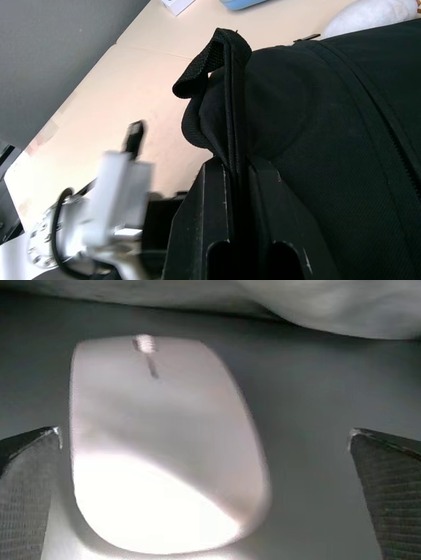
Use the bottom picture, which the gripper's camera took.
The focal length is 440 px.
Q1. Am I right that the mouse at x=162, y=442 is wider than 7.6 centimeters? Reply YES or NO.
A1. NO

